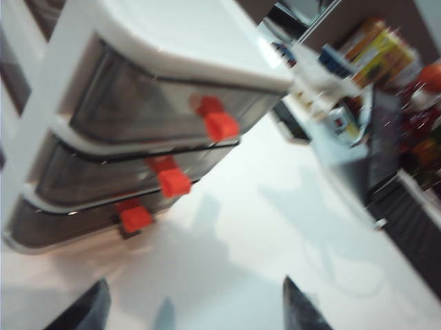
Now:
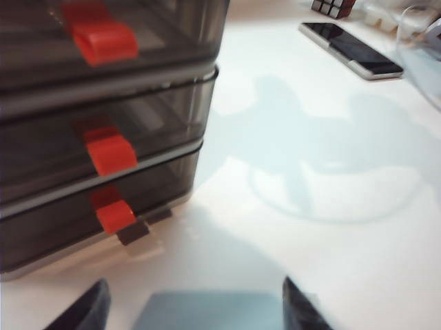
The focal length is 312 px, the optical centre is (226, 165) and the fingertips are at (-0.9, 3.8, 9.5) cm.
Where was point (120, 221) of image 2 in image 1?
[139, 223]
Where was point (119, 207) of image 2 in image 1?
[139, 213]
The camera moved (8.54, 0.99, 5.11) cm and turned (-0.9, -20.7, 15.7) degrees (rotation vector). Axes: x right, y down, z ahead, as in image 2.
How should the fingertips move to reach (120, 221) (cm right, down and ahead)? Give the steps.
Match in image 1: (139, 223)
Lens distortion: small
With the camera's turn undone = (139, 223) rotated by (0.9, 20.7, -15.7) degrees = (270, 222)
Disparity in x = 270 - 120 = 150 px
Pixels from centre = 270 - 226 = 44 px
Depth = (focal length * move right - pixels from centre * move ahead) / disparity = (312 * 8.54 - 44 * 5.11) / 150 = (2664.48 - 224.84) / 150 = 2439.64 / 150 = 16.3 cm
Right of the camera = (x - centre x) * depth / focal length = (120 - 226) * 16.3 / 312 = -5.5 cm
Down from the camera = (y - centre y) * depth / focal length = (221 - 165) * 16.3 / 312 = 2.9 cm
Offset = (right, down, depth) - fingertips = (-5.5, 2.9, 16.3) - (-0.9, 3.8, 9.5) = (-4.6, -0.9, 6.8) cm
If I closed now, would that point be between the fingertips? no
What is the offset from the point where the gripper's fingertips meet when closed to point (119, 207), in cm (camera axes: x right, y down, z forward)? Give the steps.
Match in image 1: (139, 213)
Lens distortion: small
With the camera's turn undone = (139, 213) rotated by (0.9, 20.7, -15.7) degrees = (268, 213)
Disparity in x = 268 - 119 = 149 px
Pixels from centre = 268 - 226 = 42 px
Depth = (focal length * move right - pixels from centre * move ahead) / disparity = (312 * 8.54 - 42 * 5.11) / 149 = (2664.48 - 214.62) / 149 = 2449.86 / 149 = 16.4 cm
Right of the camera = (x - centre x) * depth / focal length = (119 - 226) * 16.4 / 312 = -5.6 cm
Down from the camera = (y - centre y) * depth / focal length = (207 - 165) * 16.4 / 312 = 2.2 cm
Offset = (right, down, depth) - fingertips = (-5.6, 2.2, 16.4) - (-0.9, 3.8, 9.5) = (-4.7, -1.6, 6.9) cm
If I closed now, would that point be between the fingertips? no
